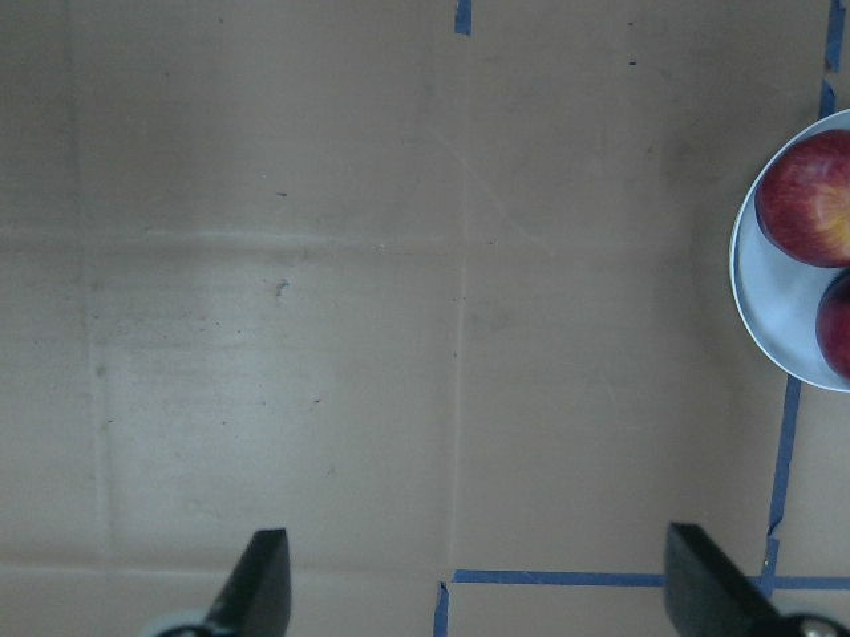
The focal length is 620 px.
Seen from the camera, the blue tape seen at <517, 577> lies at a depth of 44.6 cm.
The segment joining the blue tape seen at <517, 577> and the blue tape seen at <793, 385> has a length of 23.5 cm.
